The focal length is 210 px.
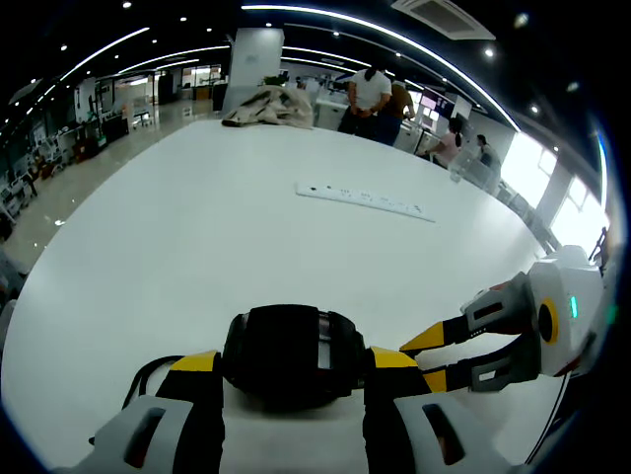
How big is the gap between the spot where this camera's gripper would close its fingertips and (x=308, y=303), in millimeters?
85

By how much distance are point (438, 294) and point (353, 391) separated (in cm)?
17.7

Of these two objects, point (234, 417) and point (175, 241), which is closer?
point (234, 417)

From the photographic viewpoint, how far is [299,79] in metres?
4.33

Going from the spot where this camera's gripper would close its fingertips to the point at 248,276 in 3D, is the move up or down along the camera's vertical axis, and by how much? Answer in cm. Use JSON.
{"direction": "up", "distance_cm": 3.3}

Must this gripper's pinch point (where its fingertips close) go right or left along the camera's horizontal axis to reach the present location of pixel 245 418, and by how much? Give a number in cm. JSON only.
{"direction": "left", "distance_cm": 4.6}

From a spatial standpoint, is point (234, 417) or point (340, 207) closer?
point (234, 417)

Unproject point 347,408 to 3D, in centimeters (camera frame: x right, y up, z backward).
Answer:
(3.7, -12.8, -13.3)

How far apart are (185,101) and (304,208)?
6.25 m

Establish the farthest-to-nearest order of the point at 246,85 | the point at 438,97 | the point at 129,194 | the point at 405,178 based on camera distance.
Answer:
the point at 246,85, the point at 438,97, the point at 405,178, the point at 129,194

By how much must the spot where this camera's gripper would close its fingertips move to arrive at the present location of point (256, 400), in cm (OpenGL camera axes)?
(-3.9, -5.6, -1.3)

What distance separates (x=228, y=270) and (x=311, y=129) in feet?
2.39

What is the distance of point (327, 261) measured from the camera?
0.804 feet

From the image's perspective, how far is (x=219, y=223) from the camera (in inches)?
10.20

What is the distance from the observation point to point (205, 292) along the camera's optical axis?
187 mm

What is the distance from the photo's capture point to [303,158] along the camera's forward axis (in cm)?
46.8

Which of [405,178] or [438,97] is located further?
[438,97]

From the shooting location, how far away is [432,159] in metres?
2.26

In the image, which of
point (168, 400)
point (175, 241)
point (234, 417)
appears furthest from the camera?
point (175, 241)

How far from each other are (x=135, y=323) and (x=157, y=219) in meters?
0.16

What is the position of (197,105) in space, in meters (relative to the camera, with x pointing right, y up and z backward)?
(-2.687, 3.724, -3.918)

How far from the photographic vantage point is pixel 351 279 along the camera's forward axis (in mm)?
230

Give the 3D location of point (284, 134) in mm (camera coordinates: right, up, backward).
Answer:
(-60, 379, -611)

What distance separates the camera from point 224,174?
0.36 m

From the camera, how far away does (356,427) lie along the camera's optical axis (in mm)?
121

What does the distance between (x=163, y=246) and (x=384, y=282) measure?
0.27m

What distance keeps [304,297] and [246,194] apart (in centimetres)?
19.9
